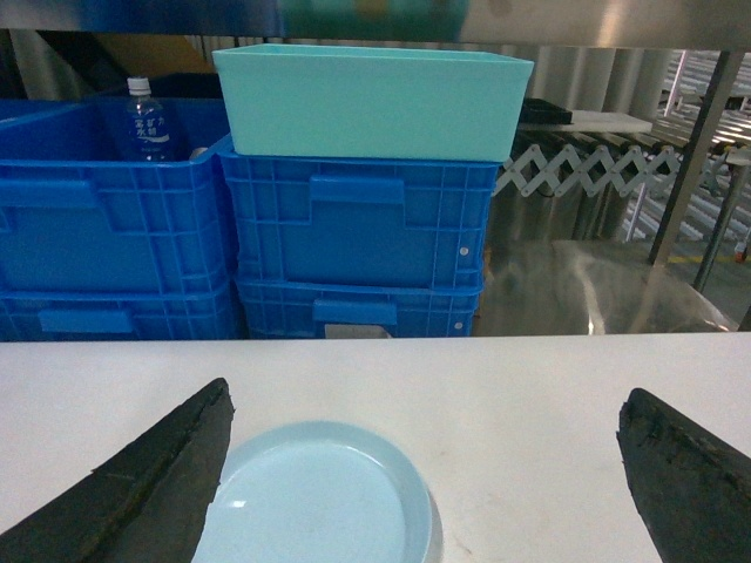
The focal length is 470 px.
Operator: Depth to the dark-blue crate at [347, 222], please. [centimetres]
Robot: 54.8 cm
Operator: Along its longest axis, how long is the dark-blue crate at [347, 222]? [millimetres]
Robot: 292 mm
